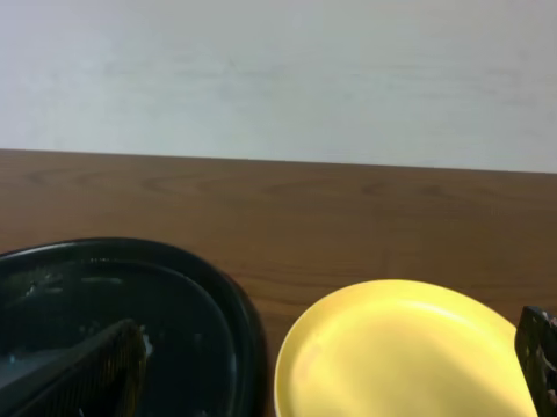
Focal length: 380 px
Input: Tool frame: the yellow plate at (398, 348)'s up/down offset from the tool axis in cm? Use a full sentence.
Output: To bring the jaws onto the yellow plate at (398, 348) vertically in the wrist view, the gripper should travel 15.3 cm down.
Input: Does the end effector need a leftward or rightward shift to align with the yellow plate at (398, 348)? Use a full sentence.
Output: Horizontally, the yellow plate at (398, 348) is offset from the gripper to the right.
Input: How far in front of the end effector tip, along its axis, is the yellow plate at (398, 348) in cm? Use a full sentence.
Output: Along where the gripper points, the separation between its tips and the yellow plate at (398, 348) is 15.1 cm.
